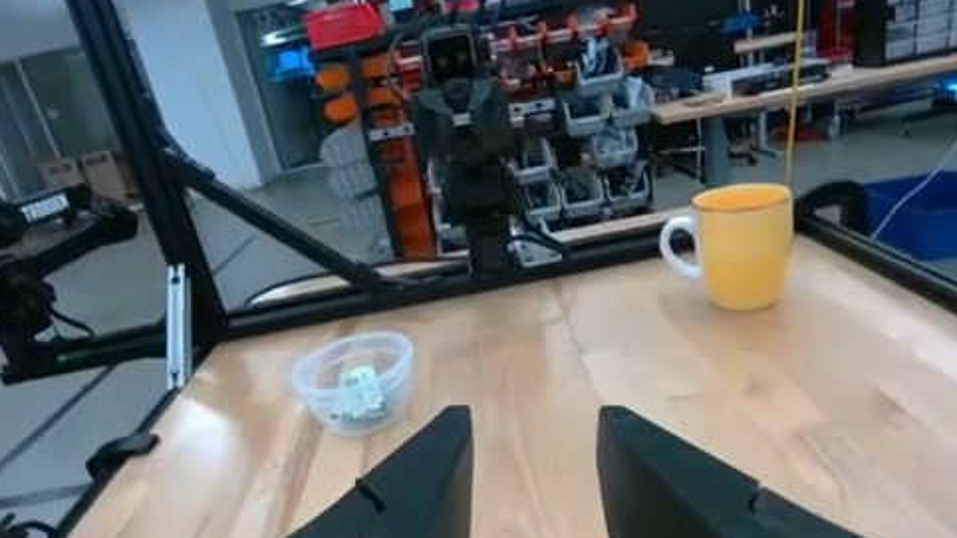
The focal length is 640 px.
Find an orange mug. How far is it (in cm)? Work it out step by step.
Pixel: (737, 225)
Edge pixels: (727, 187), (727, 308)
Size in pixels = 308 - 187 = 121 px
Actual size: about 11.2 cm
Distance from the camera = focal length * actual size / size in pixels = 640 * 11.2 / 121 = 59.2 cm
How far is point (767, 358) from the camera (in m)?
0.509
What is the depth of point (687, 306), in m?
0.625
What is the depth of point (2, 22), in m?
4.478
